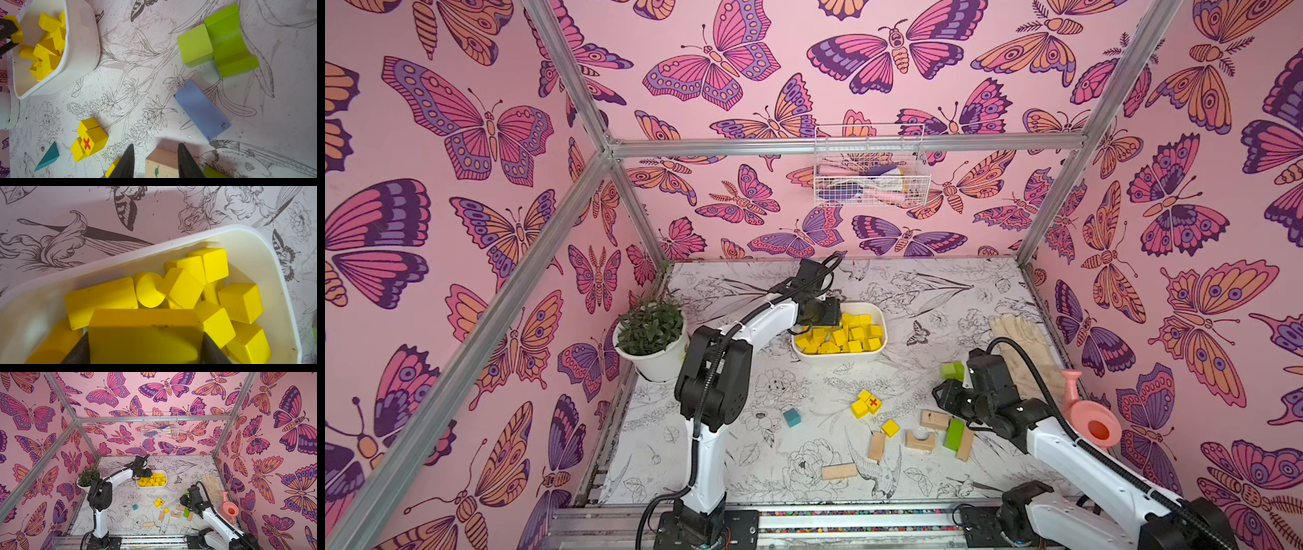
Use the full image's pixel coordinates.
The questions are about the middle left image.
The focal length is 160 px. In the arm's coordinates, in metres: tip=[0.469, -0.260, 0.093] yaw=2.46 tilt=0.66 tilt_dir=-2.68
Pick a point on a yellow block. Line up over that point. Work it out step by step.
Yellow block: pixel (143, 346)
Spot straight below the gripper: (146, 340)
Error right in the picture ≈ -0.007 m
Error up in the picture ≈ 0.004 m
Picture right, in the arm's axes = (cos(yaw), sin(yaw)) = (cos(2.46), sin(2.46)) = (-0.777, 0.630)
Picture up, in the arm's axes = (-sin(yaw), cos(yaw)) = (-0.630, -0.777)
Move = error right × picture right + error up × picture up = -0.007 × (-0.777, 0.630) + 0.004 × (-0.630, -0.777) = (0.003, -0.008) m
Goal = tip + move = (0.469, -0.260) + (0.003, -0.008) = (0.472, -0.268) m
Length of the move = √(0.003² + (-0.008)²) = 0.009 m
Lined up already (within 0.02 m)? 0.009 < 0.02, so yes
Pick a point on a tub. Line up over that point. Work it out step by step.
Tub: pixel (256, 250)
Spot straight below the gripper: (146, 340)
Error right in the picture ≈ 0.118 m
Error up in the picture ≈ 0.058 m
Picture right, in the arm's axes = (cos(yaw), sin(yaw)) = (cos(2.46), sin(2.46)) = (-0.777, 0.630)
Picture up, in the arm's axes = (-sin(yaw), cos(yaw)) = (-0.630, -0.777)
Move = error right × picture right + error up × picture up = 0.118 × (-0.777, 0.630) + 0.058 × (-0.630, -0.777) = (-0.128, 0.029) m
Goal = tip + move = (0.469, -0.260) + (-0.128, 0.029) = (0.341, -0.231) m
Length of the move = √((-0.128)² + 0.029²) = 0.131 m
Lined up already (within 0.02 m)? 0.131 ≥ 0.02, so no
